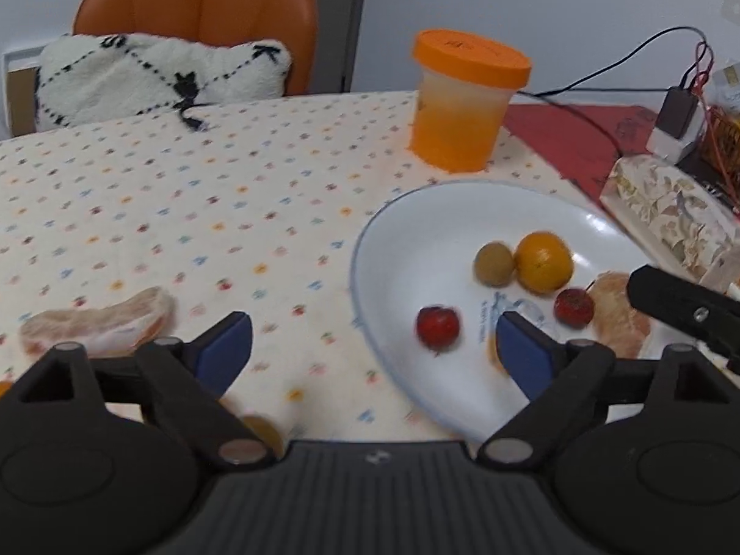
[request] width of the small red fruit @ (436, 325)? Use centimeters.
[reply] 2.3 cm
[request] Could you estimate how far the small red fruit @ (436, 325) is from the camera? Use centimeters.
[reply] 21.7 cm
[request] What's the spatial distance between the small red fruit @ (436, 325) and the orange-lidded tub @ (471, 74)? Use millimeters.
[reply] 203 mm
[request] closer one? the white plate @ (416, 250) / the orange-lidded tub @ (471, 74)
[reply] the white plate
